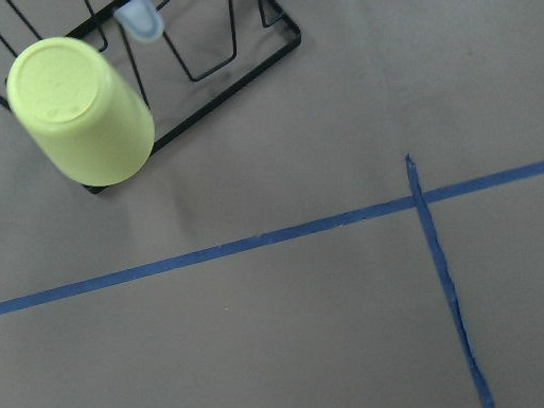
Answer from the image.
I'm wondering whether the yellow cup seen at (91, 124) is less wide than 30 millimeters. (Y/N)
N

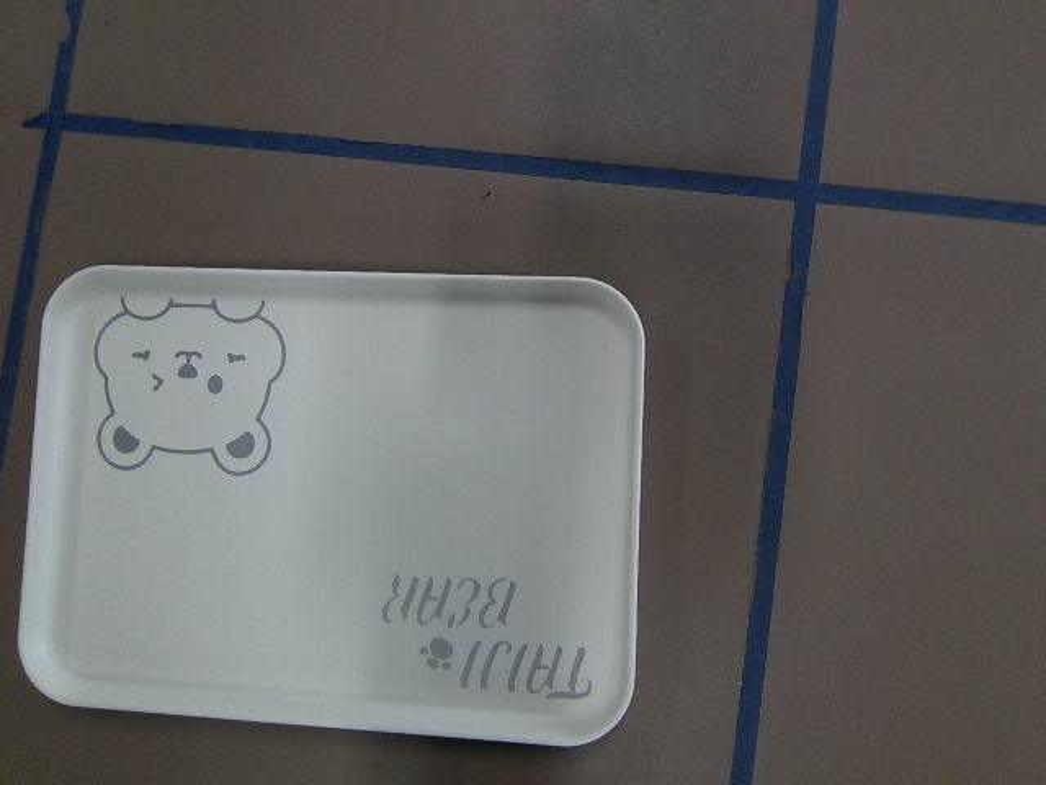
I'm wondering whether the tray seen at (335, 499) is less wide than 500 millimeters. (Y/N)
Y

